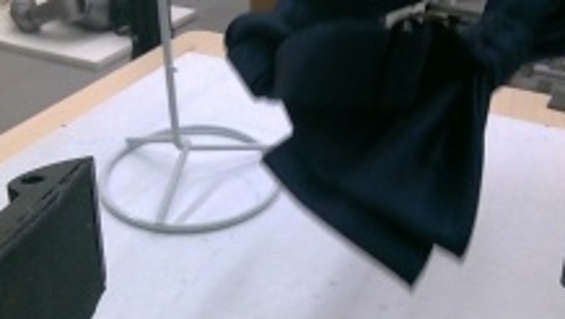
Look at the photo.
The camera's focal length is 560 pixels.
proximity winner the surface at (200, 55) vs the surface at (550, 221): surface at (550, 221)
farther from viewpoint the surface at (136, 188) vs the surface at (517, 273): surface at (136, 188)
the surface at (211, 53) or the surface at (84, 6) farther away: surface at (84, 6)
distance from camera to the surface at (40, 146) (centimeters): 45
